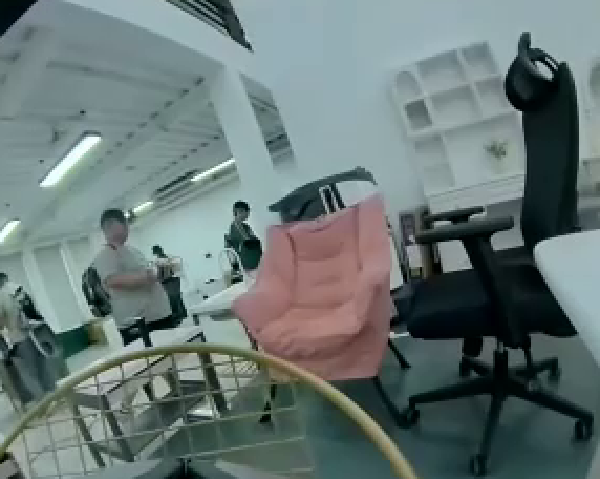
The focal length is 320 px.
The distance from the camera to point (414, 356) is 170cm.
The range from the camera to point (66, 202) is 397cm.
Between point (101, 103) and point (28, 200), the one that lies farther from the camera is point (28, 200).
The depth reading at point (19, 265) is 368cm.
